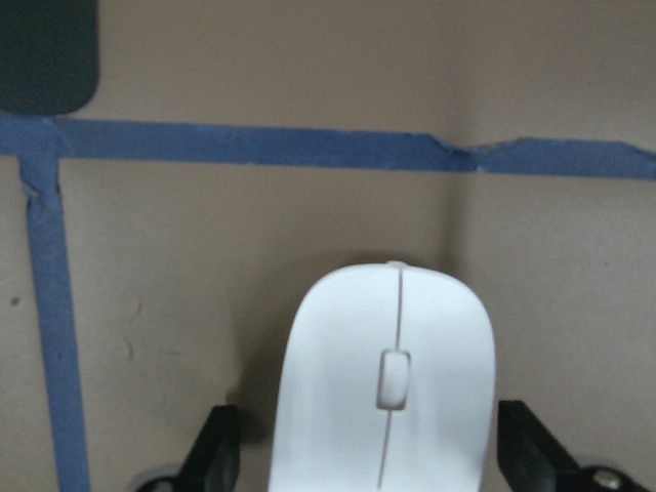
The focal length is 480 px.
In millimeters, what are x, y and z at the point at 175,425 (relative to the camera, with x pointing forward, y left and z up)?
(147, 48, -55)

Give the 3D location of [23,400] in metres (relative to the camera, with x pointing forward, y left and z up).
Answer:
(0.142, 0.092, -0.046)

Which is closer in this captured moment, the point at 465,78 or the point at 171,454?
the point at 465,78

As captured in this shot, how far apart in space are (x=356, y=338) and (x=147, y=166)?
0.232 feet

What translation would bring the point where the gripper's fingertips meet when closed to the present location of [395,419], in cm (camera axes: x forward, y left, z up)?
(-3.7, -0.5, 1.3)

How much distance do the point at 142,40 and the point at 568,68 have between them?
0.354ft

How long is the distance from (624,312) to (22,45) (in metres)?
0.179

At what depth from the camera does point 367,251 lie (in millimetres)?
134

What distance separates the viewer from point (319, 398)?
0.123m

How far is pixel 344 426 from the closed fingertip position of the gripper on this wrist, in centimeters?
3.9

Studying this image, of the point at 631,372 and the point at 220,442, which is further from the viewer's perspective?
the point at 631,372

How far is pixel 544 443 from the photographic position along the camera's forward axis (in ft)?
0.392

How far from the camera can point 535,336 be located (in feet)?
0.469

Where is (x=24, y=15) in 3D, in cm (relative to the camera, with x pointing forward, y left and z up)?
(11.4, 7.4, 5.6)

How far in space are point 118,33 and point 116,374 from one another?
0.309 ft

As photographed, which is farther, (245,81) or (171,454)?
(171,454)

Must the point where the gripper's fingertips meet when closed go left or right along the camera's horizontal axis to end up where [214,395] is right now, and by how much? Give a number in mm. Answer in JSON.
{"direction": "left", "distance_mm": 47}

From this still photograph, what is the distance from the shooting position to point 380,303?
12.3cm

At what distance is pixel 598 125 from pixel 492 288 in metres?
0.052

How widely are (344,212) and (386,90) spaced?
0.034 metres

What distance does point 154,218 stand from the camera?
12.9 cm

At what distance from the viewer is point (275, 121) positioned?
124 millimetres

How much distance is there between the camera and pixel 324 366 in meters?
0.123

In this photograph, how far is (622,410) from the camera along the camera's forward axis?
151 millimetres
